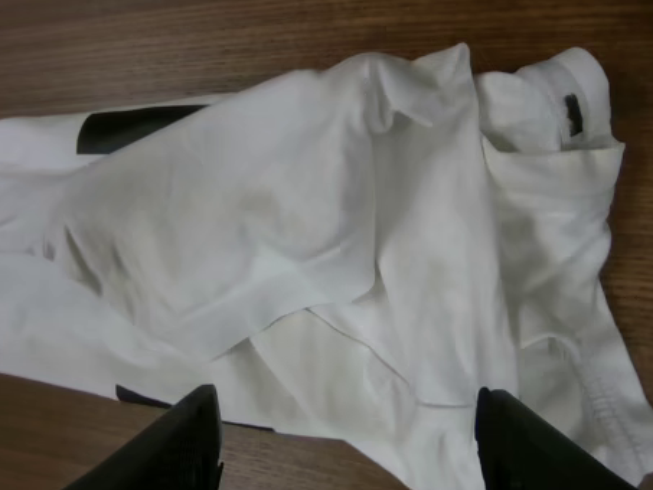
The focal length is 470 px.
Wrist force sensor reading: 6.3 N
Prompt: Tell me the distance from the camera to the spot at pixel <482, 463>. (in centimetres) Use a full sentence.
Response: Looking through the camera, the spot at pixel <482, 463> is about 9.1cm away.

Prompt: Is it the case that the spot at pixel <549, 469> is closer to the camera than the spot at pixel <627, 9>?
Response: Yep

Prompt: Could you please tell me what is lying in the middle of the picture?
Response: Crumpled white fabric

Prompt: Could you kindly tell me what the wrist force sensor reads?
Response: The wrist force sensor reads 6.3 N.

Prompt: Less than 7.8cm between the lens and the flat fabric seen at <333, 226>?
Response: Nope

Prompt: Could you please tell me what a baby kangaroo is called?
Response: A baby kangaroo is called a joey.

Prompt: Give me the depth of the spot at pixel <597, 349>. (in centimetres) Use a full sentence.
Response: The spot at pixel <597, 349> sits 15.7cm from the camera.

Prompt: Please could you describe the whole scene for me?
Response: A piece of white fabric with a few black patches lies folded and rumpled on a brown wood-grain surface. Two black gripper fingers reach in from the bottom of the view, spread apart.

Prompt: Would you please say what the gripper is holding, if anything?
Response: The gripper's fingers are apart and it doesn't appear to be holding anything.

